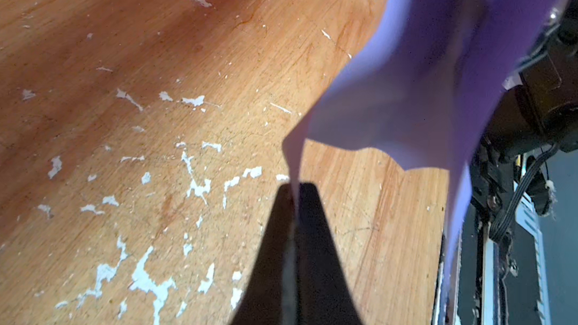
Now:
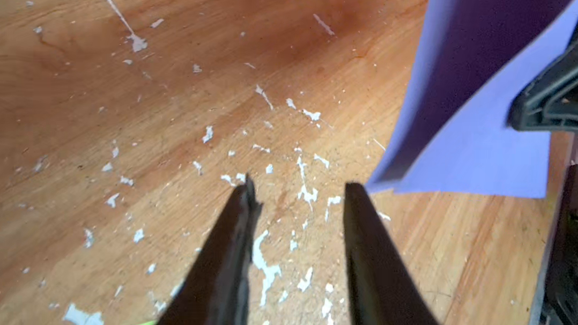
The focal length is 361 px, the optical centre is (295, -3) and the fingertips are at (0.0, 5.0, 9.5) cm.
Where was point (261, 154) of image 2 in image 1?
[134, 165]
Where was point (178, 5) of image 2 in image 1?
out of view
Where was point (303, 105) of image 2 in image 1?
[181, 94]
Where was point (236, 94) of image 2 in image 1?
[90, 107]
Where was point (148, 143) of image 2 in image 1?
out of view
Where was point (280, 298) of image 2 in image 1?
[177, 312]
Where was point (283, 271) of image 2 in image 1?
[179, 281]
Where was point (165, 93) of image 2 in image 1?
out of view
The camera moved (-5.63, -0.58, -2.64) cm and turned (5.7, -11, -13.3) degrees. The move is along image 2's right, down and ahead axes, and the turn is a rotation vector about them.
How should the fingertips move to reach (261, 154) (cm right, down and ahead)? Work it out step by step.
Match in image 1: (134, 165)
Lens distortion: small
With the camera's turn undone = (134, 165) rotated by (-5.7, 11, 13.3) degrees = (169, 163)
Parallax in x = 169 − 261 = -92 px
Pixels from centre = 169 − 295 = -126 px
Depth = (focal length × move right − pixels from centre × move ahead) / parallax = (361 × (-5.63) − (-126) × (-2.64)) / (-92) = (-2032.43 − 332.64) / (-92) = -2365.07 / (-92) = 25.7 cm
Right of the camera ≈ -2.4 cm
Down from the camera ≈ 10.5 cm
From the fingertips = (right, down, depth) − fingertips = (-2.4, 10.5, 25.7) − (0.0, 5.0, 9.5) = (-2.4, 5.5, 16.2) cm
Between the fingers? no
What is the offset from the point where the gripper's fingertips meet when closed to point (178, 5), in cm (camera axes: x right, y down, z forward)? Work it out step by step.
Match in image 1: out of view, so can't triangulate
Estimated depth ≈ 28.6 cm
Right of the camera = (x − centre x) × depth / focal length = (178 − 295) × 28.6 / 361 = -9.3 cm
Down from the camera = (y − centre y) × depth / focal length = (5 − (-3)) × 28.6 / 361 = 0.6 cm
From the fingertips = (right, down, depth) − fingertips = (-9.3, 0.6, 28.6) − (0.0, 5.0, 9.5) = (-9.3, -4.4, 19.1) cm
Between the fingers? no
